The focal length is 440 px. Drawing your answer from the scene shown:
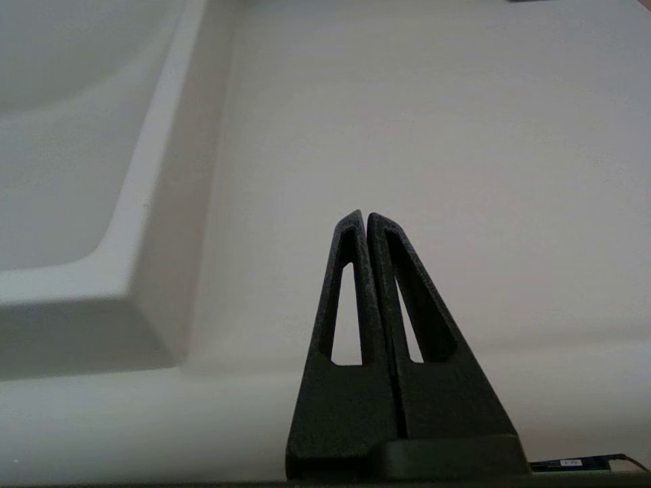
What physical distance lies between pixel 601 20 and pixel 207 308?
0.390m

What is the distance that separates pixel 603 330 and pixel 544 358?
0.141ft

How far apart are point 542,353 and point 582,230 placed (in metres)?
0.089

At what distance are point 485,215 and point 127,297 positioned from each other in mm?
184

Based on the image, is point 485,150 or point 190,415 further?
point 485,150

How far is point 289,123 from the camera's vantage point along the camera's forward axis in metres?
0.302

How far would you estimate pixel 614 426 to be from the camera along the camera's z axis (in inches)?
6.62

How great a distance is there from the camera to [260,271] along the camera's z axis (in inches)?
9.02

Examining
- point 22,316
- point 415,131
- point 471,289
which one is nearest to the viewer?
point 22,316

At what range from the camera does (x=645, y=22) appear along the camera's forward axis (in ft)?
1.156

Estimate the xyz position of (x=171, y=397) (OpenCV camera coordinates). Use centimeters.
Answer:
(-6.4, 6.4, 18.1)

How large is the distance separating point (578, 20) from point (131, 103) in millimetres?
382

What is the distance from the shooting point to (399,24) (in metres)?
0.376

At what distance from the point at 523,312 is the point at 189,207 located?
173mm

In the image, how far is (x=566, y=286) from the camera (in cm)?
21.1

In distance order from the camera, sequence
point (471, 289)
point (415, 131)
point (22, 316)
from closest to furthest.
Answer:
point (22, 316) → point (471, 289) → point (415, 131)

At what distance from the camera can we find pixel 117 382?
187mm

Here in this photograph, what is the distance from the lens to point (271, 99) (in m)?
0.322

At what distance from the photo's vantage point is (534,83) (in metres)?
0.312

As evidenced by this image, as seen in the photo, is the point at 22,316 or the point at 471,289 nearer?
the point at 22,316

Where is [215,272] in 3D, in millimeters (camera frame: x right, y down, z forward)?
(-57, 15, 231)

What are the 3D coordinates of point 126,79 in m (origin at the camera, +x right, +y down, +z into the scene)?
(-0.169, -0.140, 0.375)

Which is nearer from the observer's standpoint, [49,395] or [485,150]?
[49,395]
